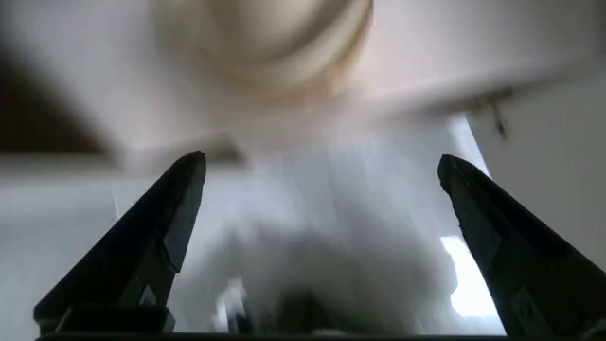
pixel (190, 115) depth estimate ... 27 centimeters
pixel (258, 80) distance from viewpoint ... 25 centimeters
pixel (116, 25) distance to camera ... 27 centimeters
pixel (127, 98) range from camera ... 28 centimeters
